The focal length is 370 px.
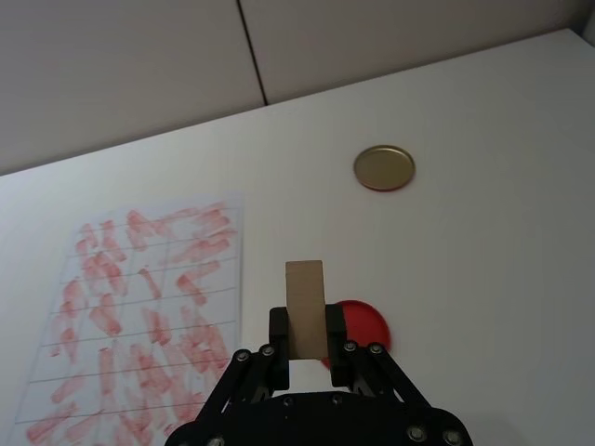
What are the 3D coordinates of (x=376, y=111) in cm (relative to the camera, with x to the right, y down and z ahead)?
(10.1, -14.1, 46.0)

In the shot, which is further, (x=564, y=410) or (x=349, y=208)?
(x=349, y=208)

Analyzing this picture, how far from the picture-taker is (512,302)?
0.994 feet

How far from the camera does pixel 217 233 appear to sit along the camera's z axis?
1.288 feet

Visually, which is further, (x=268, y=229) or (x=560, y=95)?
(x=560, y=95)

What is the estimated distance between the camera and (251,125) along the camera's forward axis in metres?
0.483

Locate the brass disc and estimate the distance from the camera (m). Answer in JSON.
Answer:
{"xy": [385, 168], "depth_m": 0.403}

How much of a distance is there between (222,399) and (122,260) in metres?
0.311

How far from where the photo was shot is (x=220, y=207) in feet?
1.351

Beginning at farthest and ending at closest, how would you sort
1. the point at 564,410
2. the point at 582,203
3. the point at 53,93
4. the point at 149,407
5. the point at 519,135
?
the point at 53,93 > the point at 519,135 > the point at 582,203 > the point at 149,407 > the point at 564,410

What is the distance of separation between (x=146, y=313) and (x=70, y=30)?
32.1 centimetres

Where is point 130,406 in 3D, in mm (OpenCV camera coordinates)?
(-140, 155, 307)

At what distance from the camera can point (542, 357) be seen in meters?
0.277

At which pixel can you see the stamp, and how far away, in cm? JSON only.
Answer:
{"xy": [306, 306], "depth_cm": 16.8}

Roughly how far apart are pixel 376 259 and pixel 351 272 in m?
0.027

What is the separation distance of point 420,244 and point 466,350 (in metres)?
0.101

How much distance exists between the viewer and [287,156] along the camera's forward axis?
440mm

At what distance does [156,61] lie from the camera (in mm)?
446

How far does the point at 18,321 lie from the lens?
0.370 meters
